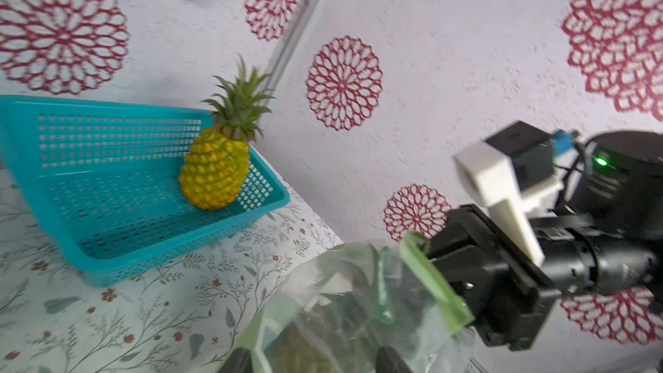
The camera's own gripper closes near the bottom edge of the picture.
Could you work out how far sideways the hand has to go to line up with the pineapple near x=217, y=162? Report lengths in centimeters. 17.7 cm left
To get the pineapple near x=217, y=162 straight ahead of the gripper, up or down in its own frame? down
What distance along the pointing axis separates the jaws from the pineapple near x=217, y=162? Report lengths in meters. 0.385 m
